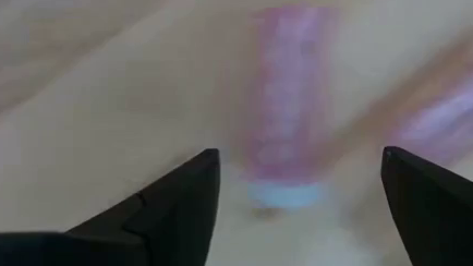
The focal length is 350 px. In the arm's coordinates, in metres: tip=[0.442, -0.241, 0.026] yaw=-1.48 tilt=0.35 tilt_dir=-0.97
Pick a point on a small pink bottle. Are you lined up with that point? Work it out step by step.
Small pink bottle: at (284, 185)
Going straight down, the gripper lands at: (276, 142)
Gap right in the image ≈ 0.004 m
Gap up in the image ≈ -0.017 m
Image right, in the arm's axes = (cos(yaw), sin(yaw)) = (cos(-1.48), sin(-1.48)) = (0.091, -0.996)
Image up, in the arm's axes = (-sin(yaw), cos(yaw)) = (0.996, 0.091)
Move = gap right × image right + gap up × image up = 0.004 × (0.091, -0.996) + (-0.017) × (0.996, 0.091) = (-0.017, -0.006) m
New position = tip + move = (0.442, -0.241) + (-0.017, -0.006) = (0.425, -0.247) m
Distance to move = √((-0.017)² + (-0.006)²) = 0.018 m
Lined up (within 0.02 m)? 0.018 < 0.02, so yes
